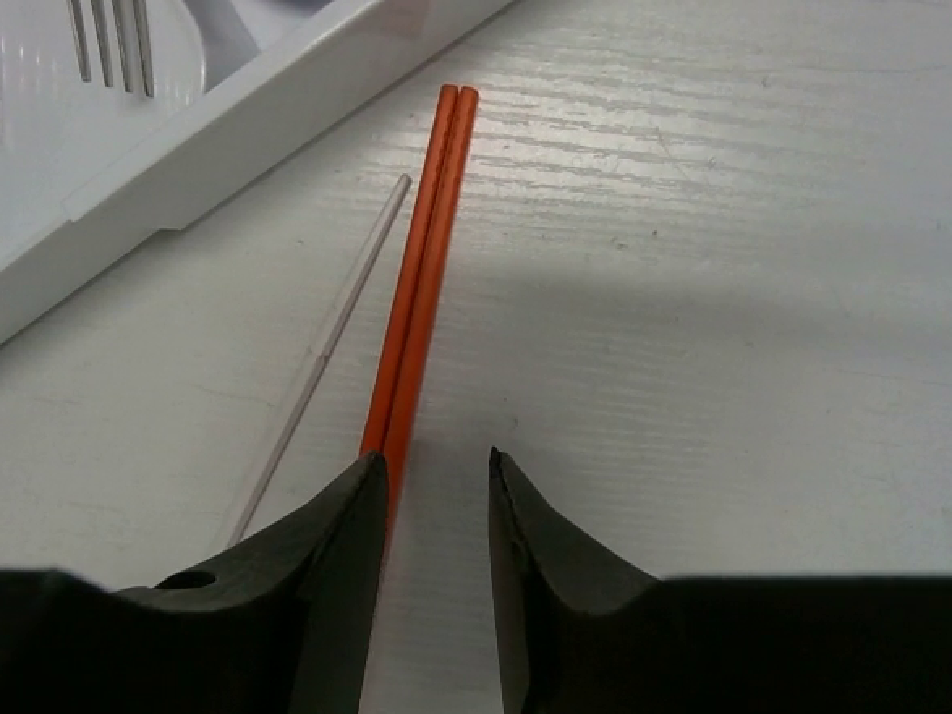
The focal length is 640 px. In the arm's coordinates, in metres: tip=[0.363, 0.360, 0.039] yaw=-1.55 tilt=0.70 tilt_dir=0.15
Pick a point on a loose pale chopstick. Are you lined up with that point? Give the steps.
Loose pale chopstick: at (326, 348)
Going straight down, the gripper lands at: (449, 444)
Gap right in the image ≈ -0.032 m
Gap up in the image ≈ 0.026 m
Image right, in the arm's axes = (cos(yaw), sin(yaw)) = (cos(-1.55), sin(-1.55)) = (0.021, -1.000)
Image up, in the arm's axes = (-sin(yaw), cos(yaw)) = (1.000, 0.021)
Move = gap right × image right + gap up × image up = -0.032 × (0.021, -1.000) + 0.026 × (1.000, 0.021) = (0.025, 0.033) m
Goal = tip + move = (0.363, 0.360) + (0.025, 0.033) = (0.388, 0.393) m
Distance to move = √(0.025² + 0.033²) = 0.041 m
Lined up (within 0.02 m)? 0.041 ≥ 0.02, so no
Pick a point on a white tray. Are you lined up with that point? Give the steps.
White tray: at (188, 162)
Going straight down, the gripper lands at: (449, 444)
Gap right in the image ≈ -0.049 m
Gap up in the image ≈ 0.067 m
Image right, in the arm's axes = (cos(yaw), sin(yaw)) = (cos(-1.55), sin(-1.55)) = (0.021, -1.000)
Image up, in the arm's axes = (-sin(yaw), cos(yaw)) = (1.000, 0.021)
Move = gap right × image right + gap up × image up = -0.049 × (0.021, -1.000) + 0.067 × (1.000, 0.021) = (0.066, 0.050) m
Goal = tip + move = (0.363, 0.360) + (0.066, 0.050) = (0.429, 0.410) m
Distance to move = √(0.066² + 0.050²) = 0.083 m
Lined up (within 0.02 m)? 0.083 ≥ 0.02, so no
